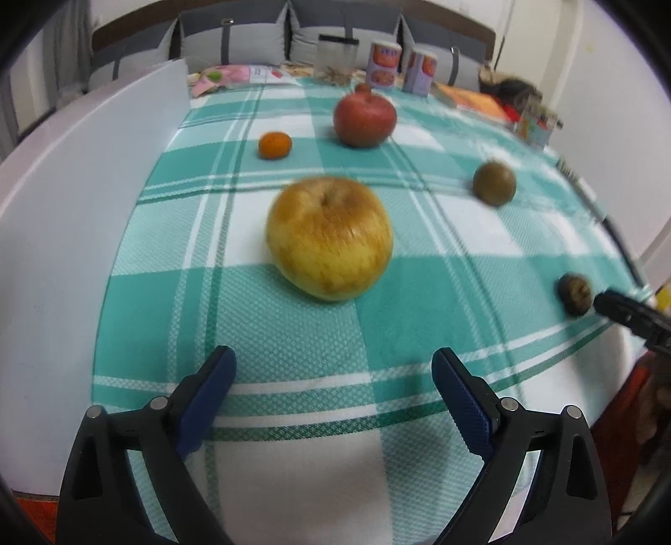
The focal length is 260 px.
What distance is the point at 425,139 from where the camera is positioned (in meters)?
0.301

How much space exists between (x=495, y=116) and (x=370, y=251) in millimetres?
662

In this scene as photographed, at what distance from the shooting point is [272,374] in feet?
0.382

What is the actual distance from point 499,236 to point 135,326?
0.288 metres

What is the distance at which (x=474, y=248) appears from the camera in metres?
0.183

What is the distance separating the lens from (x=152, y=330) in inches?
4.68

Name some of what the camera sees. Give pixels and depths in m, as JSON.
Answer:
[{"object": "yellow apple", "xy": [331, 238], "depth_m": 0.108}, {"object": "green-and-white checked cloth", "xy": [420, 301], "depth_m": 0.149}, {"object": "book", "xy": [474, 100], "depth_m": 0.488}]

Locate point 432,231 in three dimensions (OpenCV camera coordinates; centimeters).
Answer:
(7.7, -3.6, 18.6)

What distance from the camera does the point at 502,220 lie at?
8.47 inches

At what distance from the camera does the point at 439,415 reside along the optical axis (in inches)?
4.31

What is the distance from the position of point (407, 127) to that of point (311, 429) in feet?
1.240

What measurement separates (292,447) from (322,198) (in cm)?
11.6

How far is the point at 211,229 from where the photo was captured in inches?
6.54

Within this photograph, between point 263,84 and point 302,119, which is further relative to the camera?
point 263,84

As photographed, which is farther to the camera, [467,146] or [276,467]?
[467,146]

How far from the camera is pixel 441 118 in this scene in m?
0.387

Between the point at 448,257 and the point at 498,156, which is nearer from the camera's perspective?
the point at 448,257

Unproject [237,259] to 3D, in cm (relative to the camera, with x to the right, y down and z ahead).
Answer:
(-5.9, -1.1, 15.3)
